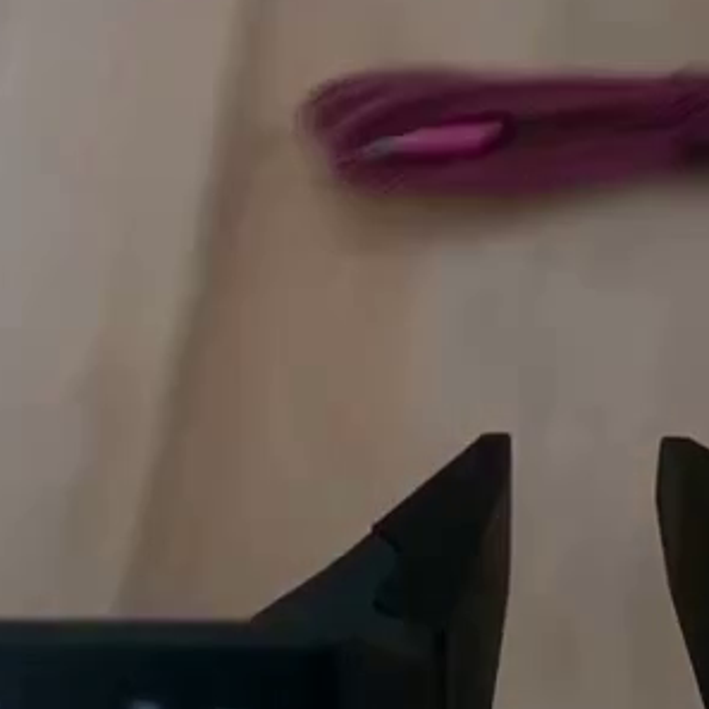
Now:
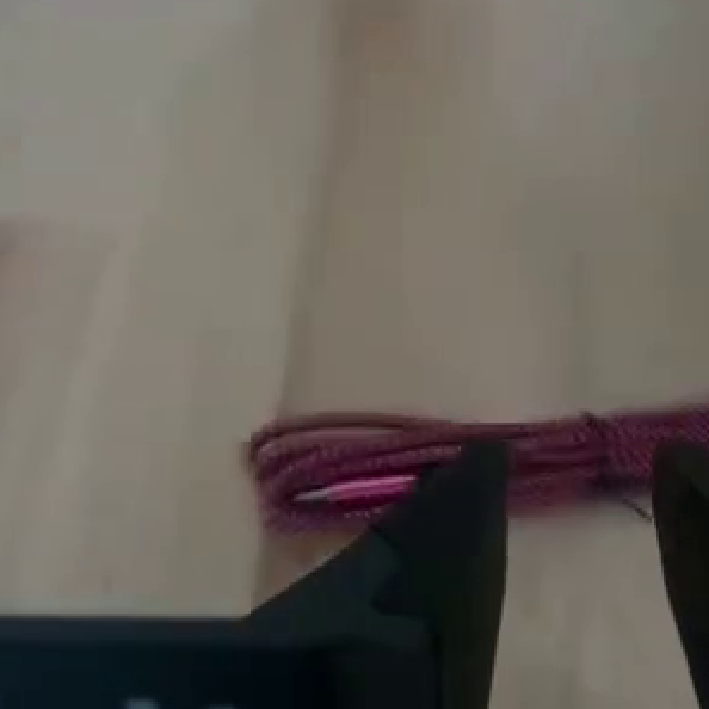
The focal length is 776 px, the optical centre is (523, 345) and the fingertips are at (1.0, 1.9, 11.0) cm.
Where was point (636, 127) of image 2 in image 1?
out of view
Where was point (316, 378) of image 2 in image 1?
[286, 2]
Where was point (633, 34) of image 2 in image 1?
out of view
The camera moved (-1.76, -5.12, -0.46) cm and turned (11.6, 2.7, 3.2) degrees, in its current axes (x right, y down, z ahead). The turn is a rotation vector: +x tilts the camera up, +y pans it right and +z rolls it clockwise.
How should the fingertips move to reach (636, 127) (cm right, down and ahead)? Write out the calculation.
Same point in image 1: out of view, so can't triangulate
Depth by eye ≈ 23.0 cm
Right of the camera = (x − centre x) × depth / focal length = (636 − 523) × 23.0 / 776 = 3.3 cm
Down from the camera = (y − centre y) × depth / focal length = (127 − 345) × 23.0 / 776 = -6.5 cm
From the fingertips = (right, down, depth) − fingertips = (3.3, -6.5, 23.0) − (1.0, 1.9, 11.0) = (2.3, -8.4, 12.0) cm
Would the fingertips close on that exact spot? no
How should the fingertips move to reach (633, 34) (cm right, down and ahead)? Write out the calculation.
Same point in image 1: out of view, so can't triangulate
Depth by eye ≈ 24.4 cm
Right of the camera = (x − centre x) × depth / focal length = (633 − 523) × 24.4 / 776 = 3.5 cm
Down from the camera = (y − centre y) × depth / focal length = (34 − 345) × 24.4 / 776 = -9.8 cm
From the fingertips = (right, down, depth) − fingertips = (3.5, -9.8, 24.4) − (1.0, 1.9, 11.0) = (2.5, -11.7, 13.4) cm
Would the fingertips close on that exact spot? no
